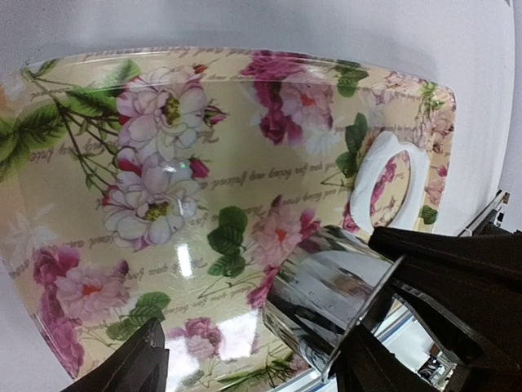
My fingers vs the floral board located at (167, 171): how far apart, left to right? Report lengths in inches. left: 1.3
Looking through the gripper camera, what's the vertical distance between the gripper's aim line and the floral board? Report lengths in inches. up: 2.0
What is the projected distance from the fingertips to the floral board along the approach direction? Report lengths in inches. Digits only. 1.2
